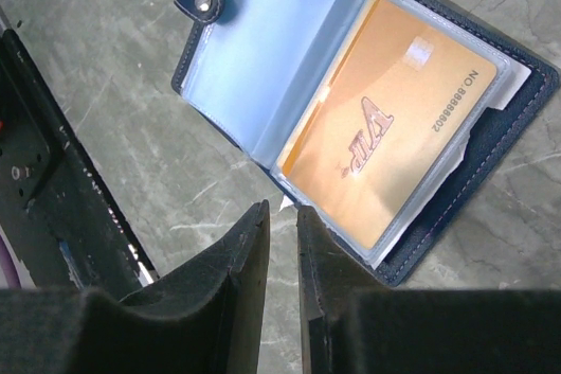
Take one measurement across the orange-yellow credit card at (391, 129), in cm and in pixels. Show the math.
True span ≈ 5.6 cm
Opposite edges: (323, 81), (434, 160)
Span in pixels = √((434 − 323)² + (160 − 81)²) = 136 px
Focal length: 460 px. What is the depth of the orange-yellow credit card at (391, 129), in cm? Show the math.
Distance = focal length × true span ÷ span in pixels = 460 × 5.6 ÷ 136 = 18.9 cm
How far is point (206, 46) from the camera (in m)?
0.23
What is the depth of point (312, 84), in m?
0.20
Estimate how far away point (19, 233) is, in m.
0.36
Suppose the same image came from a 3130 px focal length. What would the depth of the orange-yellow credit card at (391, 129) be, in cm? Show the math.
Distance = focal length × true span ÷ span in pixels = 3130 × 5.6 ÷ 136 = 128.9 cm
